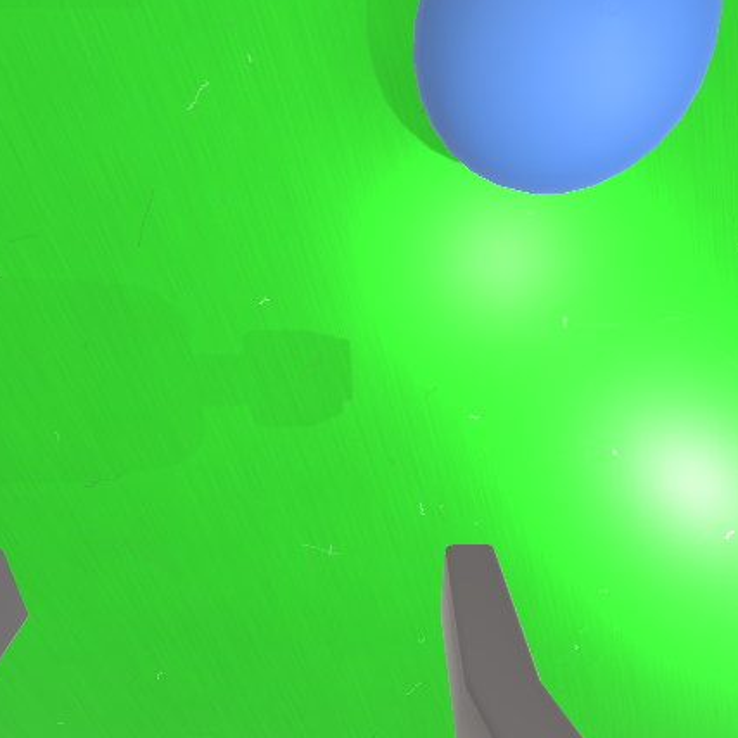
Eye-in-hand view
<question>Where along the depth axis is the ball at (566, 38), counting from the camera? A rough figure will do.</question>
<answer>108 millimeters</answer>
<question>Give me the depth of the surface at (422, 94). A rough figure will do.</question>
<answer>138 millimeters</answer>
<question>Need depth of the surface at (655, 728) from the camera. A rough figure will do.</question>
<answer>255 millimeters</answer>
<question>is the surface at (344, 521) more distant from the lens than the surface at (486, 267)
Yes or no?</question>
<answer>yes</answer>
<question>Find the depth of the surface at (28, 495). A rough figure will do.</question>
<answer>215 millimeters</answer>
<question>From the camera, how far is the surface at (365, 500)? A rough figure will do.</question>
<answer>216 millimeters</answer>
